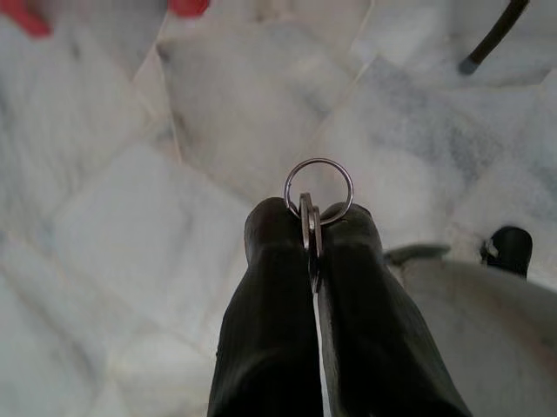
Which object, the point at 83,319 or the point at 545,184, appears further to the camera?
the point at 83,319

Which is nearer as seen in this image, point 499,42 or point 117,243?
point 499,42

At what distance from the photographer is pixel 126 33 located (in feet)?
2.086

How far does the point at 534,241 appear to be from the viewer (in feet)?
1.921

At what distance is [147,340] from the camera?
67.5 cm

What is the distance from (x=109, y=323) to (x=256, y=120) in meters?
0.479

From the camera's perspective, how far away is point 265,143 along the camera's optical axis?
2.054 ft

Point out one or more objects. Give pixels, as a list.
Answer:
- silver key ring (318,187)

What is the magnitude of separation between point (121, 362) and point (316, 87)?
63.4 cm

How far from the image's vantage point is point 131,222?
686 millimetres

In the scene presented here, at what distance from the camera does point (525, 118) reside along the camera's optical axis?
0.574 m

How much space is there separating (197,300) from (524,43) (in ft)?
2.322

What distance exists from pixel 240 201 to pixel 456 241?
381mm

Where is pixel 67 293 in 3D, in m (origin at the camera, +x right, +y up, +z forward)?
(-0.412, -0.167, 0.682)

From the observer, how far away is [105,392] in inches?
27.31

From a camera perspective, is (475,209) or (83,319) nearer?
(475,209)

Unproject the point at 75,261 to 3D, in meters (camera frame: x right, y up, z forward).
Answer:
(-0.395, -0.104, 0.678)

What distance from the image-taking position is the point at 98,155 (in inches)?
26.48
